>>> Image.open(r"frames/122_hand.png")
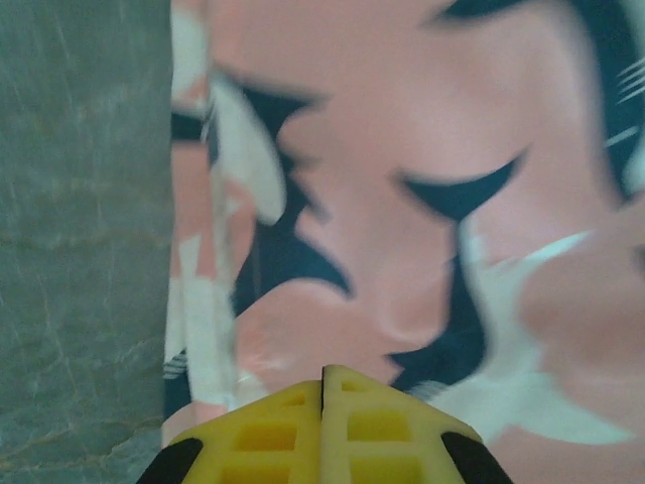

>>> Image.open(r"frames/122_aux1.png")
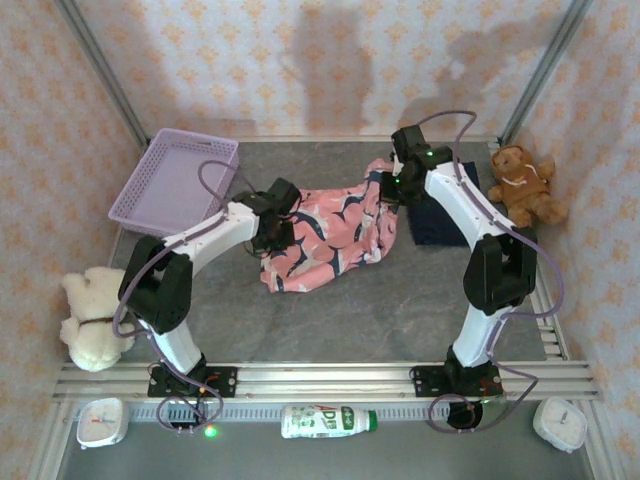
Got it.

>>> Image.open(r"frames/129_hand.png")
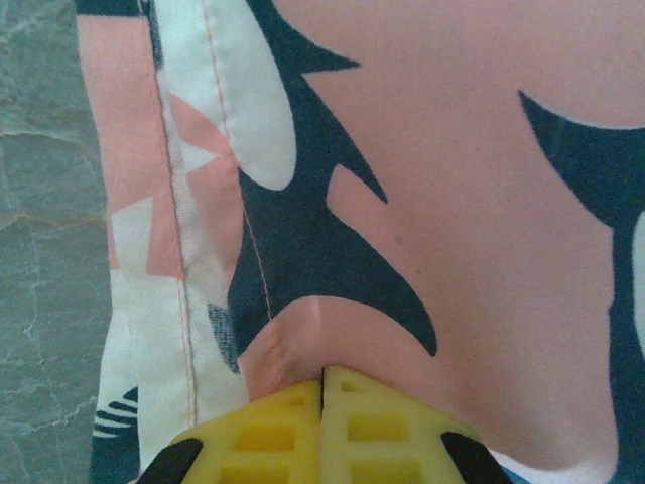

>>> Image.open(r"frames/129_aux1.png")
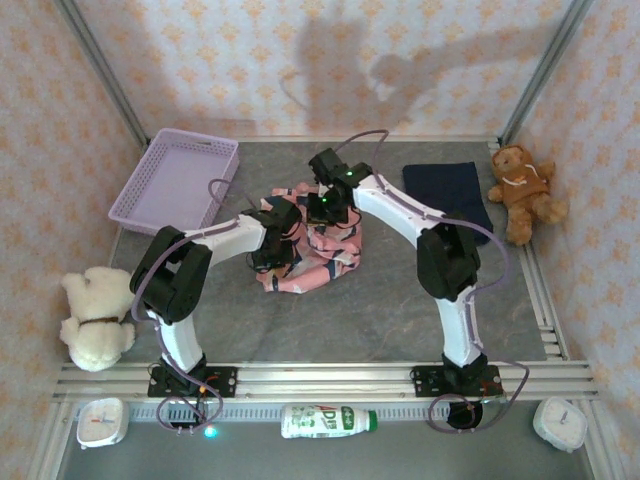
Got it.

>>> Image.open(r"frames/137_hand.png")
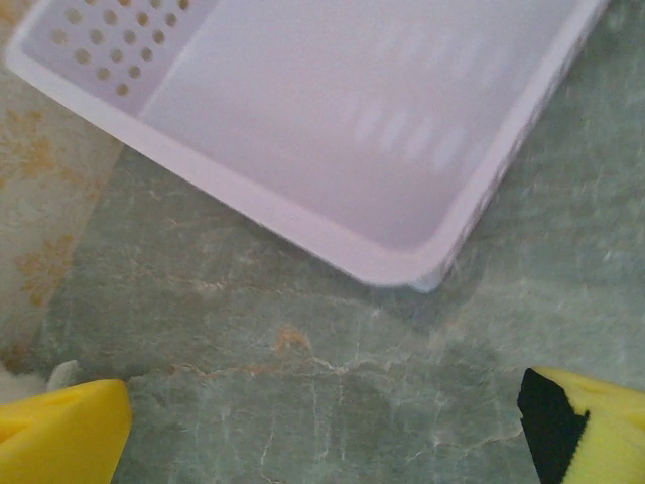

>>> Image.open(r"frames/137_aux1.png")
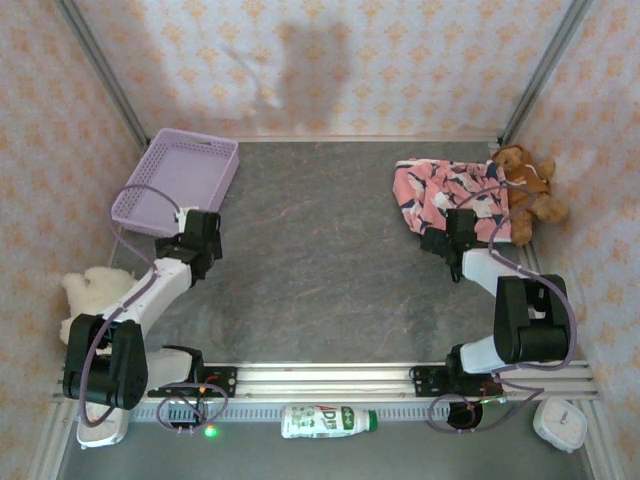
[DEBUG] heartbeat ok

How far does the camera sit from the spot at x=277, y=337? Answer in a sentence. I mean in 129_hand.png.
From where the picture was taken, the spot at x=277, y=337 is about 0.089 m away.
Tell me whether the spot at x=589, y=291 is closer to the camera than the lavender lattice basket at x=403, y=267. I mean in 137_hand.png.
Nope
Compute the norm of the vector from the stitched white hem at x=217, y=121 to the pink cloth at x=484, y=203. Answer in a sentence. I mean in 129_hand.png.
The vector from the stitched white hem at x=217, y=121 to the pink cloth at x=484, y=203 has a length of 0.057 m.
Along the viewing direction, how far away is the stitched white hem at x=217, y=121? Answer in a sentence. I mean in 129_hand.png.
From where the picture was taken, the stitched white hem at x=217, y=121 is about 0.077 m away.
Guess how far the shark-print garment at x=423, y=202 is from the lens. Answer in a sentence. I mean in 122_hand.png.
Measured from the camera, the shark-print garment at x=423, y=202 is 0.152 m away.
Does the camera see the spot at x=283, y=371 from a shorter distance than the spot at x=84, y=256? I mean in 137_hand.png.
Yep
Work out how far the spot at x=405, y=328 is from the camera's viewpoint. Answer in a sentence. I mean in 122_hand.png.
The spot at x=405, y=328 has a depth from the camera of 0.158 m.
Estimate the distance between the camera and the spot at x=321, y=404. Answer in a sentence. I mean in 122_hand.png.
From the look of it, the spot at x=321, y=404 is 0.074 m from the camera.
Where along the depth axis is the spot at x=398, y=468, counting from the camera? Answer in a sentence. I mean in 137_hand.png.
Relative to the camera, the spot at x=398, y=468 sits at a depth of 0.165 m.
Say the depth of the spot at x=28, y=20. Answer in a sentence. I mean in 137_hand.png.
The spot at x=28, y=20 is at a depth of 0.212 m.
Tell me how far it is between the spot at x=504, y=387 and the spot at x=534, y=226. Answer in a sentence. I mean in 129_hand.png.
Measured in 3D, the distance from the spot at x=504, y=387 to the spot at x=534, y=226 is 0.038 m.
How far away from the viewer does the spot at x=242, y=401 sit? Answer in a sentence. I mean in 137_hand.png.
The estimated depth of the spot at x=242, y=401 from the camera is 0.196 m.
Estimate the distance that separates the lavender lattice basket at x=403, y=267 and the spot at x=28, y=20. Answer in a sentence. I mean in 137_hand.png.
The distance of the lavender lattice basket at x=403, y=267 from the spot at x=28, y=20 is about 0.243 m.
